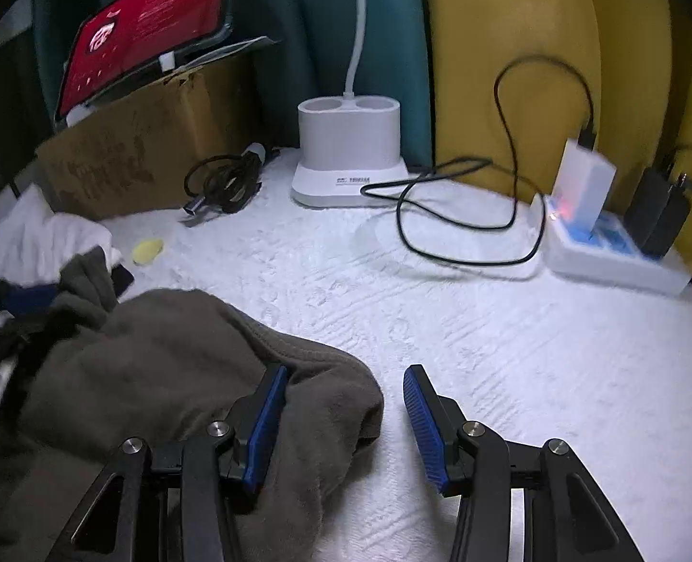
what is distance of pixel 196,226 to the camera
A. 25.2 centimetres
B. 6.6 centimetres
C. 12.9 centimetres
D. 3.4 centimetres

A.

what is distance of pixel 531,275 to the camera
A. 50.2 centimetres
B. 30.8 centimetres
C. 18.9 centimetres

C.

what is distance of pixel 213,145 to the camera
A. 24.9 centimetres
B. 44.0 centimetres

A.

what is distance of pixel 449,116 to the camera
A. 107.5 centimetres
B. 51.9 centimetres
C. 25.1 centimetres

C.

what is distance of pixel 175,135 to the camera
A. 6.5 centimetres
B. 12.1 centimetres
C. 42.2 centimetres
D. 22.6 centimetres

D.

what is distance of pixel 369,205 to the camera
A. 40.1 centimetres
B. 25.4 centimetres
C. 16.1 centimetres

B.

